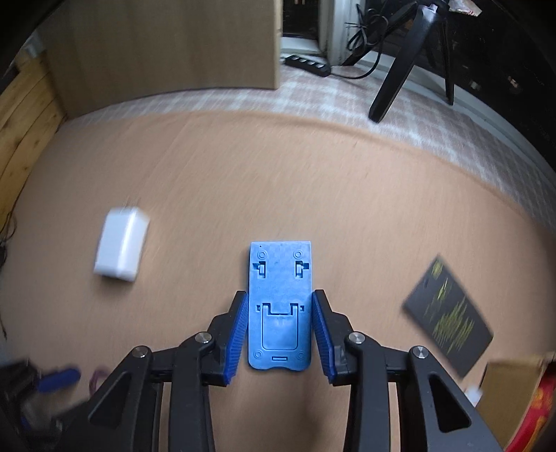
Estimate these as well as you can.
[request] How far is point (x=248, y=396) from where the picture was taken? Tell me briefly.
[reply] 0.100 m, roughly.
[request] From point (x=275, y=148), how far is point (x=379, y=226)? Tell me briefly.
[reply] Around 0.103 m, point to point.
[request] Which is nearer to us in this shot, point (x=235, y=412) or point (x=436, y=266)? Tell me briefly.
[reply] Point (x=235, y=412), it seems.
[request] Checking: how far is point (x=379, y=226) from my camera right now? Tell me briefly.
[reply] Roughly 0.139 m from the viewpoint.
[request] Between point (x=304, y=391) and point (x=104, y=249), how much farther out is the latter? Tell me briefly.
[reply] About 0.025 m.
